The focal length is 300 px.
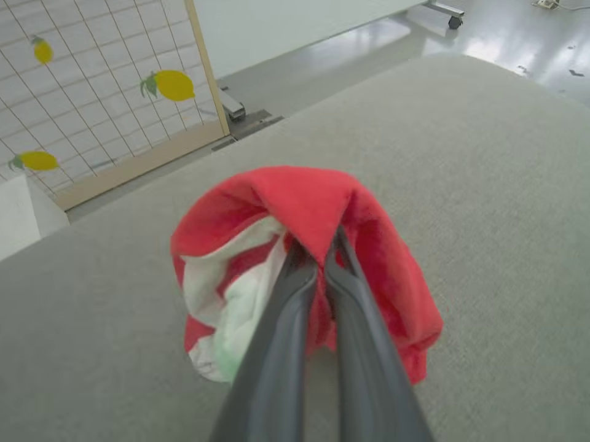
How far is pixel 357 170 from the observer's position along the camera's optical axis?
312 millimetres

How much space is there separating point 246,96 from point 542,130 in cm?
89.6

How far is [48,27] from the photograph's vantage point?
0.515 metres

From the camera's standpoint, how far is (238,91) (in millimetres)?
1050

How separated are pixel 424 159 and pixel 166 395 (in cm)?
31.1

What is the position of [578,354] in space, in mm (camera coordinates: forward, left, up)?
(206, -208, -99)

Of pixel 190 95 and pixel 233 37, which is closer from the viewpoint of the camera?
pixel 190 95

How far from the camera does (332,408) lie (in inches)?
7.48

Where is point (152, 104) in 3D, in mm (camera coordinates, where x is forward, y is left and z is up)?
(716, 342, 281)

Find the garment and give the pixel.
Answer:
[389,276]

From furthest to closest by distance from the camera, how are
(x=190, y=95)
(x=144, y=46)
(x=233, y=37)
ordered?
(x=233, y=37) → (x=190, y=95) → (x=144, y=46)

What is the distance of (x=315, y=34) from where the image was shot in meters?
1.068

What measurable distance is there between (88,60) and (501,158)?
2.415 ft

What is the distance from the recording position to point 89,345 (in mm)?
221

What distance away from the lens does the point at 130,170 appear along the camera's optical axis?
2.614 ft

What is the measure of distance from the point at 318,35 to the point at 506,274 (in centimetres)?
112.1

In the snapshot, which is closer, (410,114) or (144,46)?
(410,114)

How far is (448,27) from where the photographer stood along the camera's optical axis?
4.193 feet
